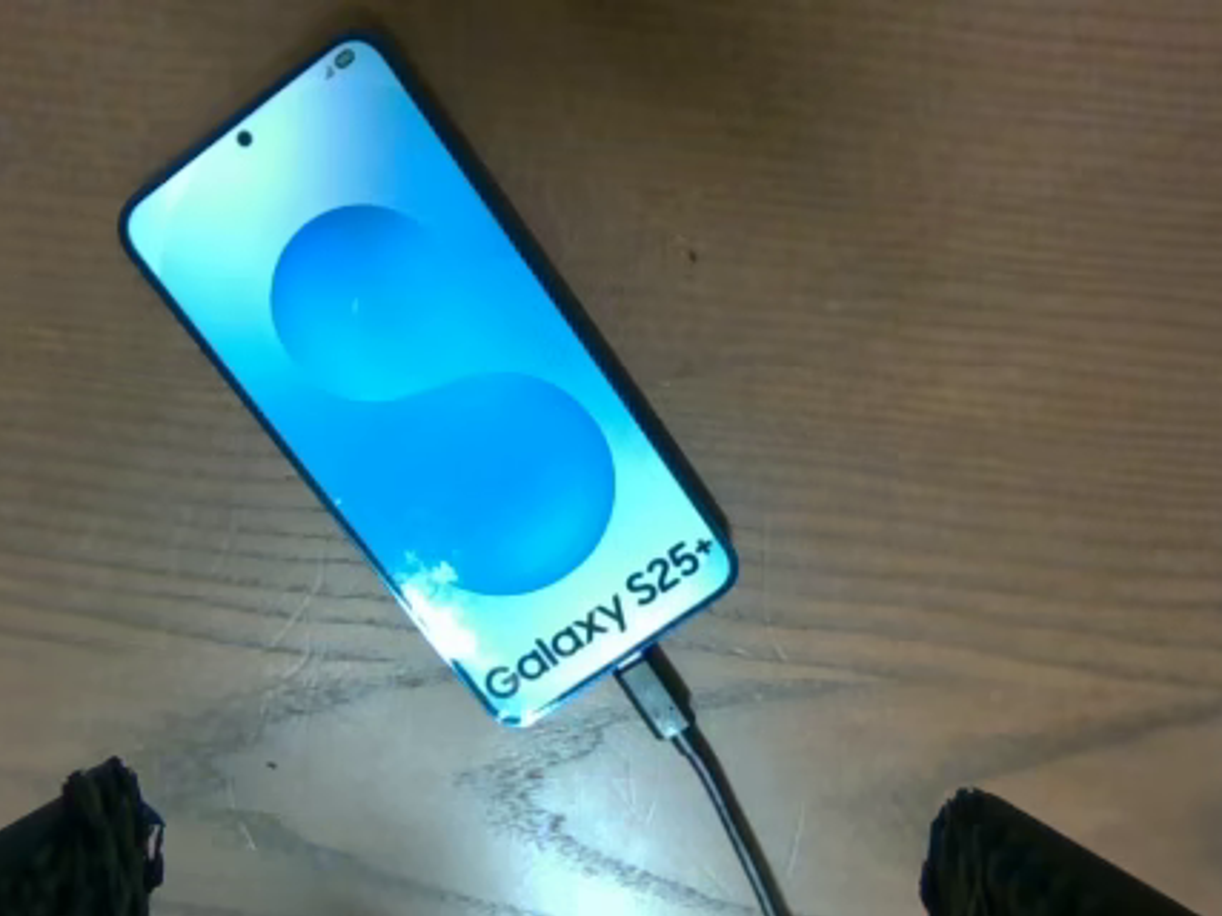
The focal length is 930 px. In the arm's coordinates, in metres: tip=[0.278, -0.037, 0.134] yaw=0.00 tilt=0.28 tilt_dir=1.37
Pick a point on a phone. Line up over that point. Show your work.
Phone: at (433, 402)
Going straight down, the gripper lands at: (504, 550)
Error right in the picture ~ -0.017 m
Error up in the picture ~ 0.036 m
Picture right, in the arm's axes = (cos(yaw), sin(yaw)) = (cos(0.00), sin(0.00)) = (1.000, 0.000)
Picture up, in the arm's axes = (-sin(yaw), cos(yaw)) = (0.000, 1.000)
Move = error right * picture right + error up * picture up = -0.017 * (1.000, 0.000) + 0.036 * (0.000, 1.000) = (-0.017, 0.036) m
New position = tip + move = (0.278, -0.037) + (-0.017, 0.036) = (0.261, -0.001) m
Distance to move = sqrt((-0.017)**2 + 0.036**2) = 0.040 m
Lined up before the move (within 0.02 m)? 0.040 >= 0.02, so no
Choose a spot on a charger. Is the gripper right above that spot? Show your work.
Charger: at (719, 817)
Going straight down, the gripper lands at: (504, 550)
Error right in the picture ~ 0.060 m
Error up in the picture ~ -0.078 m
Picture right, in the arm's axes = (cos(yaw), sin(yaw)) = (cos(0.00), sin(0.00)) = (1.000, 0.000)
Picture up, in the arm's axes = (-sin(yaw), cos(yaw)) = (0.000, 1.000)
Move = error right * picture right + error up * picture up = 0.060 * (1.000, 0.000) + (-0.078) * (0.000, 1.000) = (0.060, -0.078) m
New position = tip + move = (0.278, -0.037) + (0.060, -0.078) = (0.338, -0.115) m
Distance to move = sqrt(0.060**2 + (-0.078)**2) = 0.098 m
Lined up (within 0.02 m)? 0.098 >= 0.02, so no
